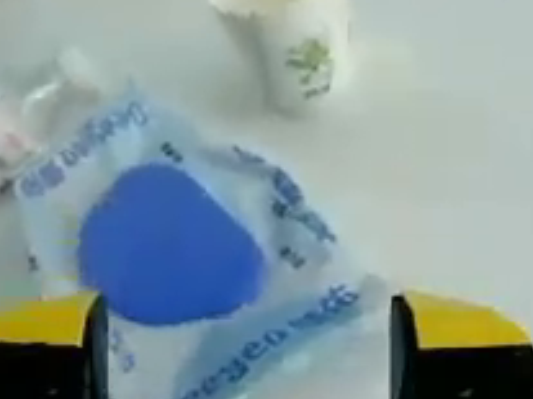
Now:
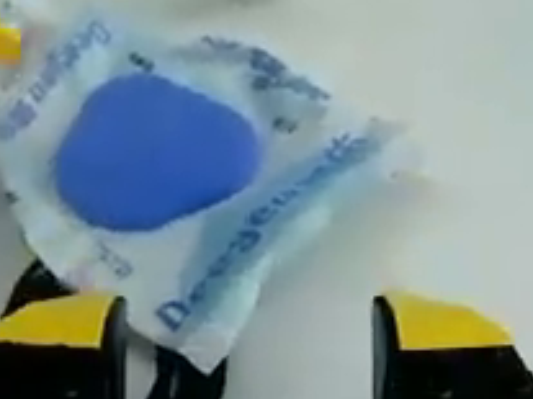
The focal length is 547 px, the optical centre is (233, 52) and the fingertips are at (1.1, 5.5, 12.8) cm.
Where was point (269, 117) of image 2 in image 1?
[278, 245]
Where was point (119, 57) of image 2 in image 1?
[152, 144]
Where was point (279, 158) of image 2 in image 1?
[281, 288]
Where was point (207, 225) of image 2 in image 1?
[206, 337]
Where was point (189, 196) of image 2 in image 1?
[196, 303]
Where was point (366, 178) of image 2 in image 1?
[350, 338]
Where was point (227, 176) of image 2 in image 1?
[233, 293]
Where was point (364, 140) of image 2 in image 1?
[356, 296]
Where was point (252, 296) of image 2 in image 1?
out of view
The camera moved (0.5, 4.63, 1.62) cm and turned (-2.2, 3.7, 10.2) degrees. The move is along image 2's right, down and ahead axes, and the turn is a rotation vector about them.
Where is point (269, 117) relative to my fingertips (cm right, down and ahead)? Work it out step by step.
Same point in image 1: (278, 245)
Lens distortion: too large to triangulate
Estimated depth ≈ 21.4 cm
Right of the camera = (x - centre x) × depth / focal length = (269 - 233) × 21.4 / 547 = 1.4 cm
Down from the camera = (y - centre y) × depth / focal length = (117 - 52) × 21.4 / 547 = 2.5 cm
From the fingertips = (right, down, depth) - fingertips = (1.4, 2.5, 21.4) - (1.1, 5.5, 12.8) = (0.3, -3.0, 8.6) cm
If I closed now, would that point be between the fingertips? no
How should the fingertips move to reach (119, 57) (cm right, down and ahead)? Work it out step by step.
Same point in image 1: (152, 144)
Lens distortion: small
With the camera's turn undone = (152, 144) rotated by (2.2, -3.7, -10.2) degrees = (132, 140)
Parallax in y = 140 - 57 = 83 px
Pixels from centre = 140 - 52 = 88 px
Depth = (focal length × move down - pixels from centre × move ahead) / parallax = (547 × 4.63 - 88 × 1.62) / 83 = (2532.61 - 142.56) / 83 = 2390.05 / 83 = 28.8 cm
Right of the camera = (x - centre x) × depth / focal length = (119 - 233) × 28.8 / 547 = -6.0 cm
Down from the camera = (y - centre y) × depth / focal length = (57 - 52) × 28.8 / 547 = 0.3 cm
From the fingertips = (right, down, depth) - fingertips = (-6.0, 0.3, 28.8) - (1.1, 5.5, 12.8) = (-7.1, -5.2, 16.0) cm
If I closed now, would that point be between the fingertips? no
